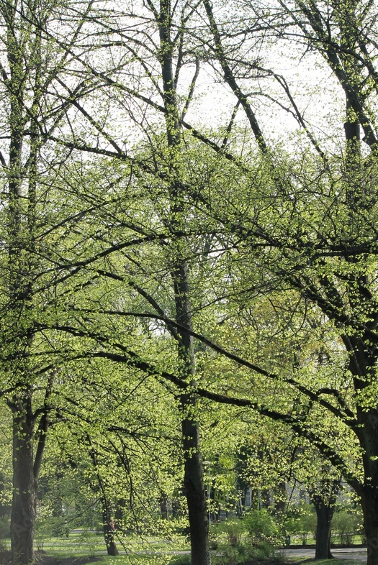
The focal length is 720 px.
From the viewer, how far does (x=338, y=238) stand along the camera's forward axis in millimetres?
9131

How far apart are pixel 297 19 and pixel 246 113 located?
276 cm

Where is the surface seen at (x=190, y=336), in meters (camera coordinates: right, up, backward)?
(0.03, -1.08, -14.54)

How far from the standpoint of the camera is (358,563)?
82.9 ft

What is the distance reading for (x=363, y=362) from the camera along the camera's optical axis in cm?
1205

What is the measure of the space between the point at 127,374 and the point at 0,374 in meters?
2.35

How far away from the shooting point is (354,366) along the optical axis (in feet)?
41.3

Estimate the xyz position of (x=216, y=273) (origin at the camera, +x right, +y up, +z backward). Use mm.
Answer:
(406, 133, -10699)

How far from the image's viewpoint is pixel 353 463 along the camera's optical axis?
18.6 m

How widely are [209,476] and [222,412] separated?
4.56 m

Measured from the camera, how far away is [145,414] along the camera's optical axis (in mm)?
14595

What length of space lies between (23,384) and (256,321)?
4.38 meters

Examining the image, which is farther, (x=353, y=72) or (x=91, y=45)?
(x=91, y=45)

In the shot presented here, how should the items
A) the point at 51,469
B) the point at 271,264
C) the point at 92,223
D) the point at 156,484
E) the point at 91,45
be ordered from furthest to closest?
1. the point at 51,469
2. the point at 156,484
3. the point at 91,45
4. the point at 92,223
5. the point at 271,264

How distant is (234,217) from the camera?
9.38m

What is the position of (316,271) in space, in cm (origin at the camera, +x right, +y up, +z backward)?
(167, 15, -944)

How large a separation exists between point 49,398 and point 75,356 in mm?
3746

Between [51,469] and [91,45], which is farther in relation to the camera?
[51,469]

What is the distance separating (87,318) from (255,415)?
3670 millimetres

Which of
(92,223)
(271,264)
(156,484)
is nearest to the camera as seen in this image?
(271,264)

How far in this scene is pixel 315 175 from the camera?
33.6ft

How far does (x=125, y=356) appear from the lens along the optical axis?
1245 cm

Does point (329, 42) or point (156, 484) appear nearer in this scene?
point (329, 42)
